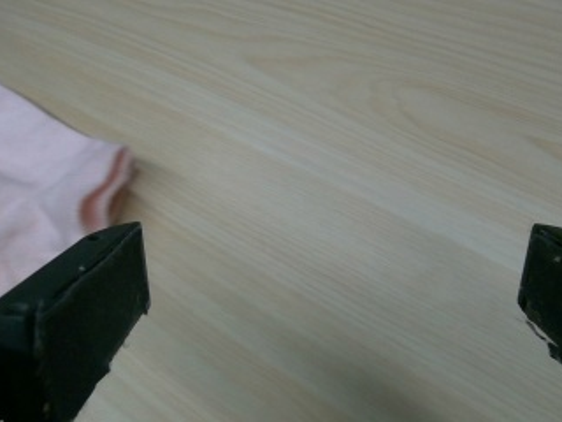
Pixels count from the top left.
What's the camera's distance to the sock @ (6, 211)?
Answer:
Approximately 19.2 centimetres.
How much distance separates the camera from the point at (250, 398)?
Answer:
Approximately 14.2 centimetres.
Compute the depth of the point at (332, 92) in camera coordinates.
Answer:
Approximately 21.0 centimetres.
Say the depth of the point at (315, 211).
Answer:
Approximately 17.7 centimetres.
Compute the depth difference, the point at (334, 58) minus the point at (288, 329).
Answer:
Approximately 6.9 centimetres.
Estimate depth: the point at (445, 97).
Answer:
Approximately 19.9 centimetres.
